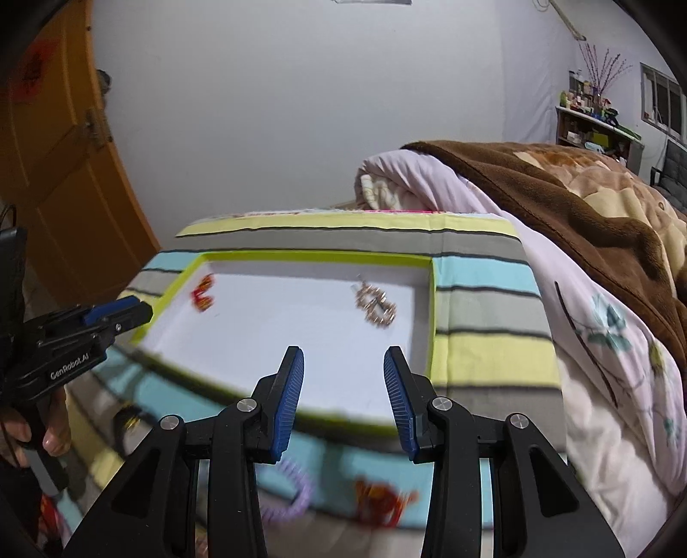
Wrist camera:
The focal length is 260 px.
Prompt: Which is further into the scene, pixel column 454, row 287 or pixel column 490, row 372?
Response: pixel column 454, row 287

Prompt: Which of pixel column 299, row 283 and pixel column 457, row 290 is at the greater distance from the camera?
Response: pixel column 299, row 283

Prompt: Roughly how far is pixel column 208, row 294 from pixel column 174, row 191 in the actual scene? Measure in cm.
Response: 115.1

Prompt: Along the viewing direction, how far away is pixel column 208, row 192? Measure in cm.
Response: 114.0

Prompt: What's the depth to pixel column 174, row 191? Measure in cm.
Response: 107.6

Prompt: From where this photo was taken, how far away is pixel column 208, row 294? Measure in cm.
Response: 29.3

